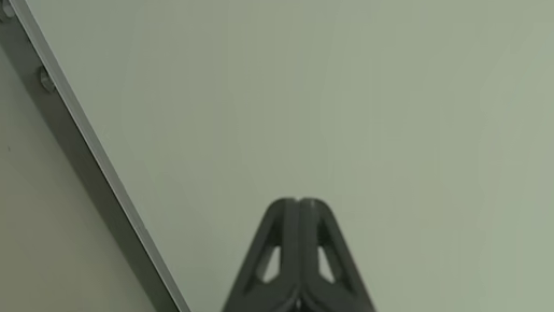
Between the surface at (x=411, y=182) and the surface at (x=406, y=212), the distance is 51 mm.
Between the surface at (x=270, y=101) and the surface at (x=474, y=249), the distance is 354 mm.
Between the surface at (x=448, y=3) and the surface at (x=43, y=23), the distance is 469 mm.
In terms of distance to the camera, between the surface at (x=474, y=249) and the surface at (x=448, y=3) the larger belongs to the surface at (x=474, y=249).
